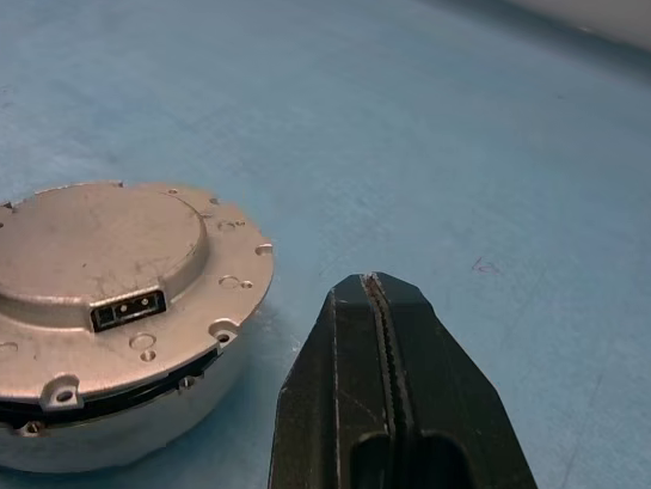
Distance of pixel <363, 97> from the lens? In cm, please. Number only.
33.5
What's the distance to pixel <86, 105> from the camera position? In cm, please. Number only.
27.6
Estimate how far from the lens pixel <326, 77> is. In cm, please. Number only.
35.0
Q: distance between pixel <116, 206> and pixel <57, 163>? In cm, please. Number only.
12.5
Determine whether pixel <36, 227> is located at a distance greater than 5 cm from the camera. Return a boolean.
true
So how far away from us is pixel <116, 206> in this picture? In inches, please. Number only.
5.5
